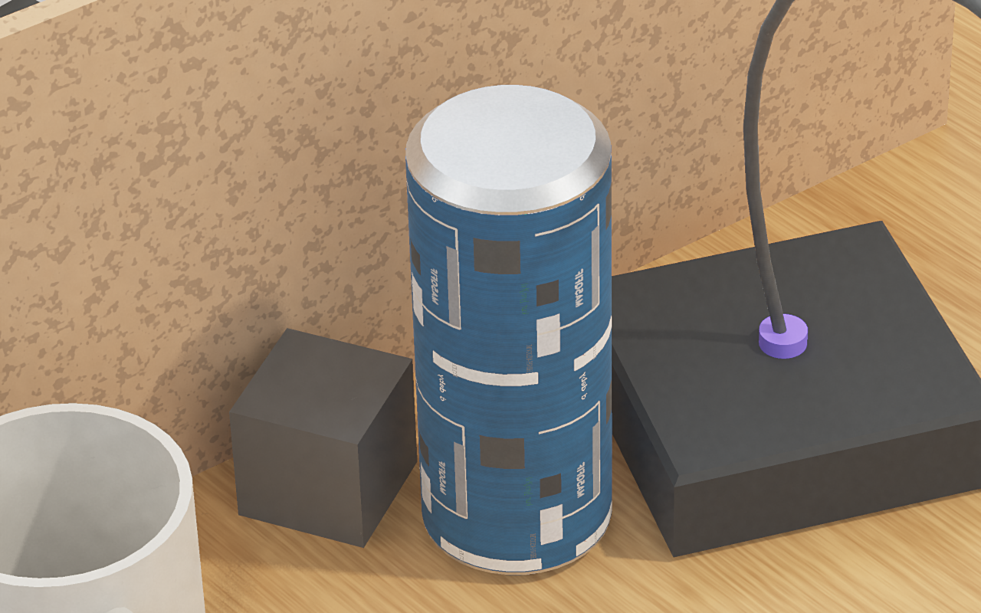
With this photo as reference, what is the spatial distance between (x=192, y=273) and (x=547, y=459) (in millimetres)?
111

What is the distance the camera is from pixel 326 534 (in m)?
1.026

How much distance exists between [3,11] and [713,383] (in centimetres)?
25.1

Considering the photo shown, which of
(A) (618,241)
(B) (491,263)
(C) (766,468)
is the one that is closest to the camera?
(B) (491,263)

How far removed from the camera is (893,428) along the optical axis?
3.322 feet

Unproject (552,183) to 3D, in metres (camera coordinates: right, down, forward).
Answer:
(0.016, -0.031, 0.931)

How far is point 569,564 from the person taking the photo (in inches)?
40.05

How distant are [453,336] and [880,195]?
22.8cm

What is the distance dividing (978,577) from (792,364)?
80 mm

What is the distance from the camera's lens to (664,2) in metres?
1.062

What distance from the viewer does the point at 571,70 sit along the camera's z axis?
105.3 centimetres

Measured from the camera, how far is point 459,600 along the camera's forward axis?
100.7cm

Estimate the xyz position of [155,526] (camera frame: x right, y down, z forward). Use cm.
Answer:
(-8.7, 5.7, 95.5)

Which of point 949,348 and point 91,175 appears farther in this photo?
point 949,348

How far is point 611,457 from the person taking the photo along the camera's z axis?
3.319 ft

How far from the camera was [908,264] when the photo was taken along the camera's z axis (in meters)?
1.070

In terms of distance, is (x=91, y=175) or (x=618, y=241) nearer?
(x=91, y=175)

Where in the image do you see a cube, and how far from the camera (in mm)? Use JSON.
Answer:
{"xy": [324, 437], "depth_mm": 1003}
